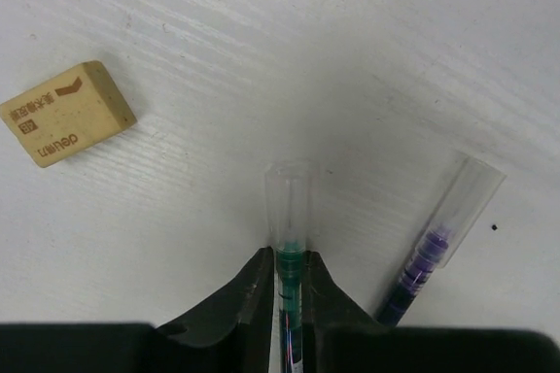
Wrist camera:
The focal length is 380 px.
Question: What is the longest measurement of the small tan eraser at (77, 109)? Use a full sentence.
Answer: The estimate for the length of the small tan eraser at (77, 109) is 3.4 cm.

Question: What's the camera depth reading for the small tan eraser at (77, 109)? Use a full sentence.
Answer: The small tan eraser at (77, 109) lies at roughly 11.2 cm from the camera.

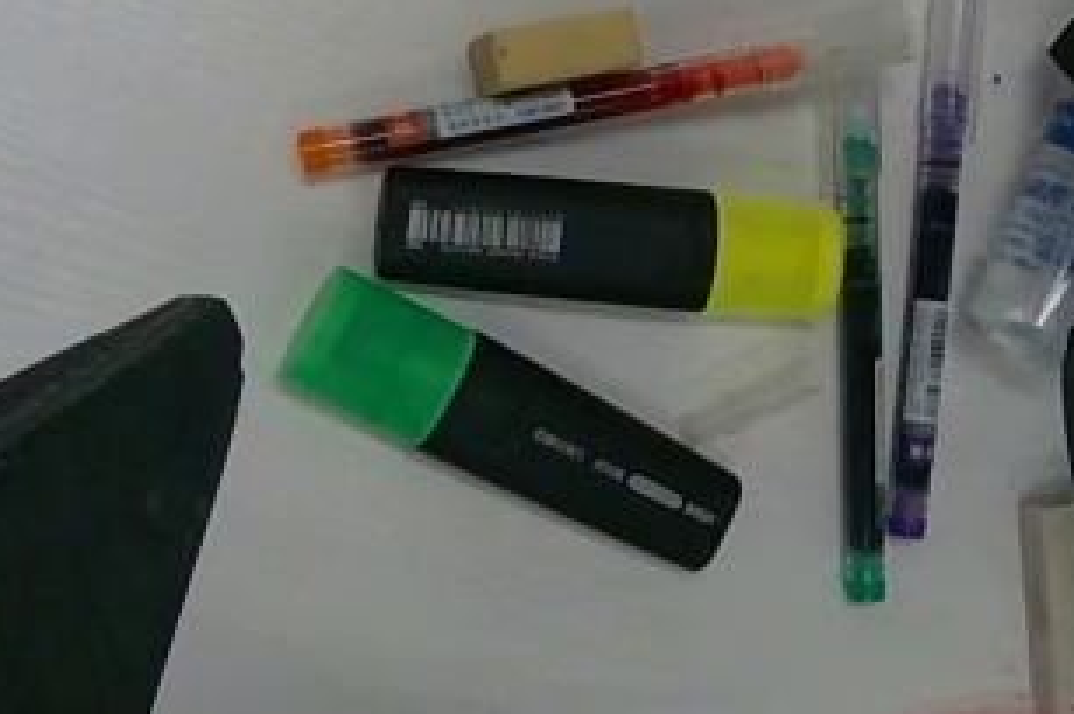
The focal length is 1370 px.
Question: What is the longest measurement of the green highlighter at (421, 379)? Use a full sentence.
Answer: The estimate for the length of the green highlighter at (421, 379) is 10.4 cm.

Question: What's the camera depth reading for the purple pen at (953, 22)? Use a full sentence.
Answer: The purple pen at (953, 22) lies at roughly 34.6 cm from the camera.

